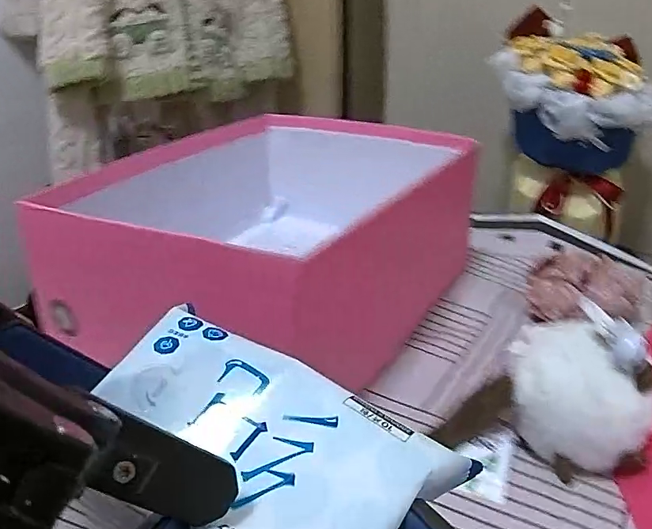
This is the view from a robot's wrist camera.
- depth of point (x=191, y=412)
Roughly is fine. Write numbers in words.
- sixteen centimetres
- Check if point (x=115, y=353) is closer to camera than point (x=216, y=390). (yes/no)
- no
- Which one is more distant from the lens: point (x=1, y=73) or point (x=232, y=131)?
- point (x=1, y=73)
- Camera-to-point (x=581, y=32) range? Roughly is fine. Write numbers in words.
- ninety-seven centimetres
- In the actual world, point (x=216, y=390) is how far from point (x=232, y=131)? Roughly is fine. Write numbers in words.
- forty centimetres
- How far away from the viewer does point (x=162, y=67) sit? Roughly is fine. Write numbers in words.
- one hundred ten centimetres
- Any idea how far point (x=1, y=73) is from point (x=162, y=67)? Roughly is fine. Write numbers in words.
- sixty-nine centimetres
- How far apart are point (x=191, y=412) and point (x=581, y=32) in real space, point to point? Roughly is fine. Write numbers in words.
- one hundred eight centimetres
